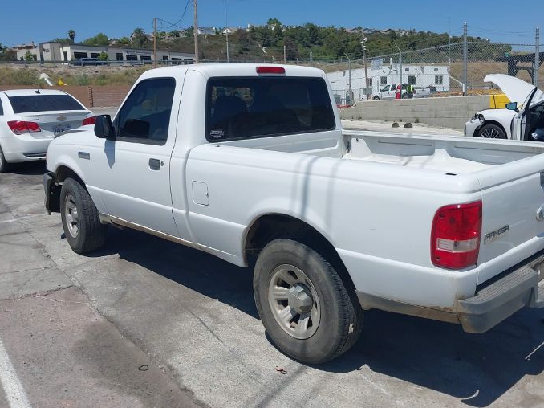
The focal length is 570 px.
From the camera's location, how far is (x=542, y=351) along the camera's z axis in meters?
4.00

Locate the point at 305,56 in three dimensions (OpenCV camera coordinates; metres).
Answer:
(3.84, -16.94, 64.95)

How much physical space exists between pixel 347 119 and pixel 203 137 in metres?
20.6

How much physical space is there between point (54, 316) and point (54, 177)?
2.17 m

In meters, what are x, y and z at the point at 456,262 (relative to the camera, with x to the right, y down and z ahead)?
(0.97, 0.31, 2.98)

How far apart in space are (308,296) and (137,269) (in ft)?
8.84

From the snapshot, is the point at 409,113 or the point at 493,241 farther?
the point at 409,113

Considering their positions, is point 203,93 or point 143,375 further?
point 203,93

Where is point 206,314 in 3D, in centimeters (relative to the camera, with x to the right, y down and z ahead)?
(-54, 92, 477)

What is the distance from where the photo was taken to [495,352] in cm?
401

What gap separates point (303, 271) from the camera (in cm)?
368

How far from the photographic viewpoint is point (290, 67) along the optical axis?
17.2 ft

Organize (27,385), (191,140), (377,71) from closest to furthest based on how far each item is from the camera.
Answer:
(27,385)
(191,140)
(377,71)

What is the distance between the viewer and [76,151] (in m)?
5.93

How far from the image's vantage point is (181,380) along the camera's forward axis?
148 inches

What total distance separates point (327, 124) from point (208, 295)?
199 cm

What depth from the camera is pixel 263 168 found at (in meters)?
3.81

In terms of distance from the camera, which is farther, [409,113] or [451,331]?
[409,113]

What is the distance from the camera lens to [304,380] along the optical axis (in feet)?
12.2

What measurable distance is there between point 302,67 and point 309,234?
2.19 m

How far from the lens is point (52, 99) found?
11.8 m

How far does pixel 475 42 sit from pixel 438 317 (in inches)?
672

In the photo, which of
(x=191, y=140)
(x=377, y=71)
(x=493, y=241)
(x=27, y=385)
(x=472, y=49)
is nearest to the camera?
(x=493, y=241)
